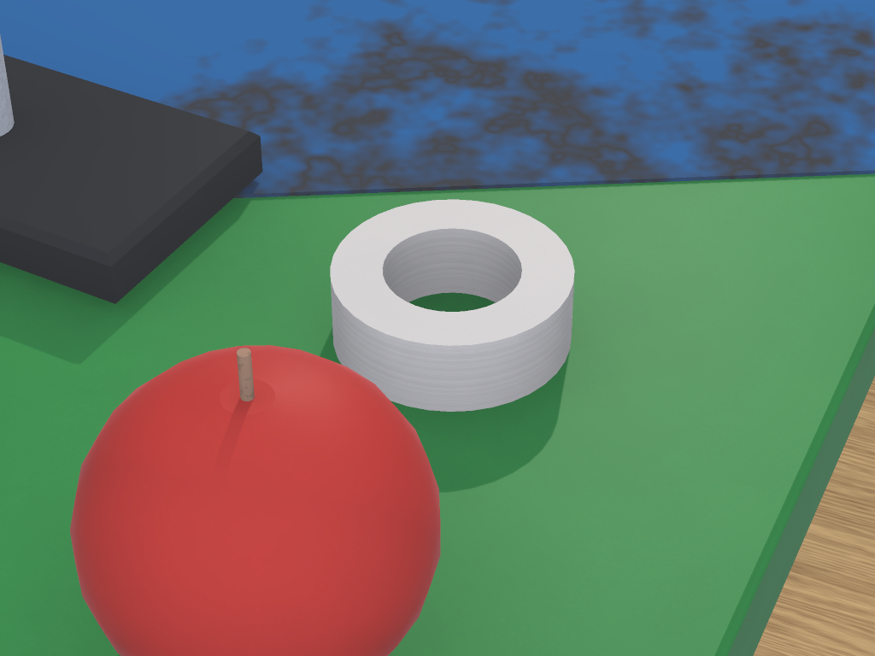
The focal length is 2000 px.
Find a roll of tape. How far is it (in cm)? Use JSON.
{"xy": [453, 343], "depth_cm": 43.7}
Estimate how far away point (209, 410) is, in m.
0.352
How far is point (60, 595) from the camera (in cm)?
40.4
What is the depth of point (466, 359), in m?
0.439
